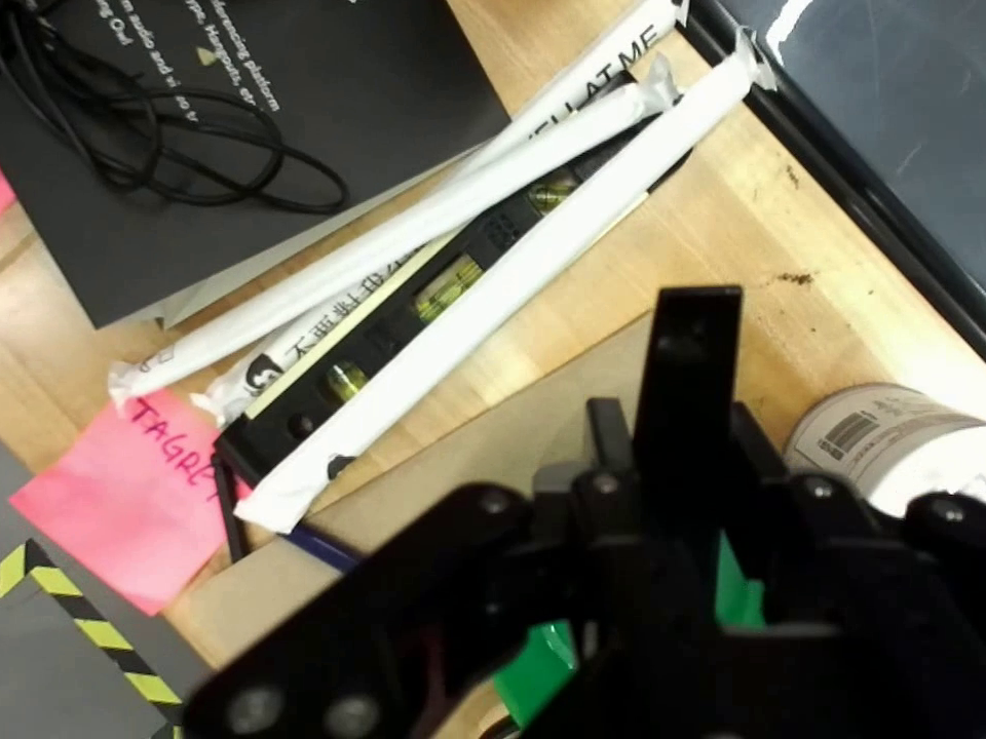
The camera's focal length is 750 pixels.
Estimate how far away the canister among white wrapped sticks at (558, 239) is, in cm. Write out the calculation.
Actual size ≈ 25.2 cm
Edges: (256, 524), (753, 57)
Apparent size = sqrt((753 - 256)^2 + (524 - 57)^2) = 682 px
Depth = focal length * actual size / apparent size = 750 * 25.2 / 682 = 27.7 cm
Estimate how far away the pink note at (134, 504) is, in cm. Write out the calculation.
Actual size ≈ 7.4 cm
Edges: (80, 561), (211, 423)
Apparent size = sqrt((211 - 80)^2 + (561 - 423)^2) = 190 px
Depth = focal length * actual size / apparent size = 750 * 7.4 / 190 = 29.2 cm
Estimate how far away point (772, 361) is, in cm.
30.6
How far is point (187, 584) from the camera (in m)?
0.311
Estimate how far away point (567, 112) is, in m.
0.288
